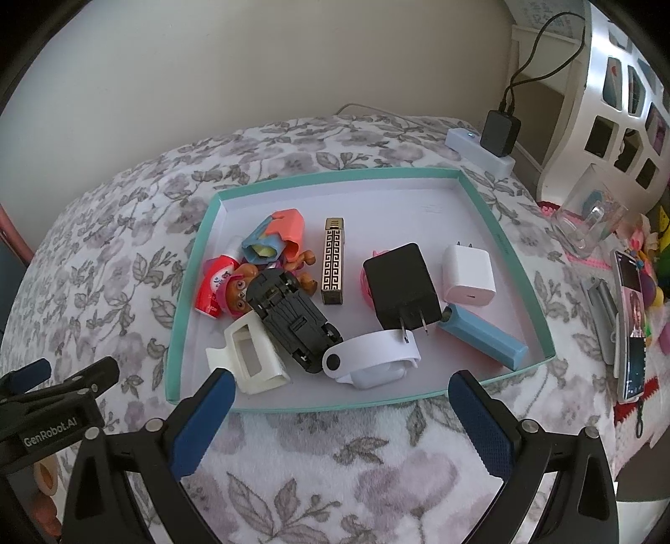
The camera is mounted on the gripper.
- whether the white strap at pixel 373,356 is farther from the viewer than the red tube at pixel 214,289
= no
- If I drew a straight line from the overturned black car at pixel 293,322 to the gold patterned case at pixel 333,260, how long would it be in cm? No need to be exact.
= 7
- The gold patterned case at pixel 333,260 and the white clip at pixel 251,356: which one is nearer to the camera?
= white clip
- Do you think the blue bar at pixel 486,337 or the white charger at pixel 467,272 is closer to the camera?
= blue bar
